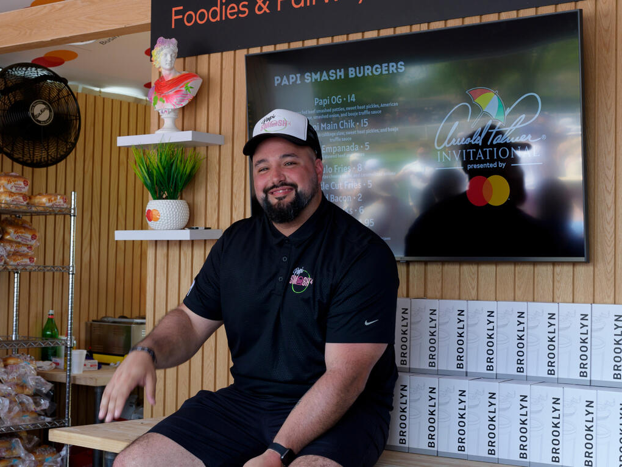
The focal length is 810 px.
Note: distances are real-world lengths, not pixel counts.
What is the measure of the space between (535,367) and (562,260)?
1.19ft

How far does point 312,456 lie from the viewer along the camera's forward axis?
209 cm

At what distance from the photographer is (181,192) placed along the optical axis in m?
3.54

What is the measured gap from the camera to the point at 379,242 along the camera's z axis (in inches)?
95.1

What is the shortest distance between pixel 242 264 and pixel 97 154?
142 inches

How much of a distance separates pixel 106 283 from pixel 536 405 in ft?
13.4

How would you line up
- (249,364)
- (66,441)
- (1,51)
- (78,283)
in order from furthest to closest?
(78,283)
(1,51)
(66,441)
(249,364)

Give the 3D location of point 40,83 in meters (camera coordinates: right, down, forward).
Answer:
(-1.47, -0.82, 4.52)

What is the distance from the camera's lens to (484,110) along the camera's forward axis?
2741mm

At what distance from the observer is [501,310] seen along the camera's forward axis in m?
2.67

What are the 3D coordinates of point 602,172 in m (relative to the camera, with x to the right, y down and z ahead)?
(0.95, -0.20, 2.60)

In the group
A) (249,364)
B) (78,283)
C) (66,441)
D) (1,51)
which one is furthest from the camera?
(78,283)

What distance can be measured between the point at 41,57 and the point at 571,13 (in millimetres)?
3627

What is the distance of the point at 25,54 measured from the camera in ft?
16.7

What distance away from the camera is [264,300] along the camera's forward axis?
246 cm

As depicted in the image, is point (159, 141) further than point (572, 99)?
Yes

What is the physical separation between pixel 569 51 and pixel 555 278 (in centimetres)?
75

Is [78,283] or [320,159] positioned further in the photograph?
[78,283]

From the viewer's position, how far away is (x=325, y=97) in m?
3.12

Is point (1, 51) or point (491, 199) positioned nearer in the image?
point (491, 199)

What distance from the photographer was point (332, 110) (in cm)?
310

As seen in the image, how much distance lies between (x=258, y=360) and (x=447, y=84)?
3.82 ft

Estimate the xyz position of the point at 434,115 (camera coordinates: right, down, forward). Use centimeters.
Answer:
(44, -42, 285)
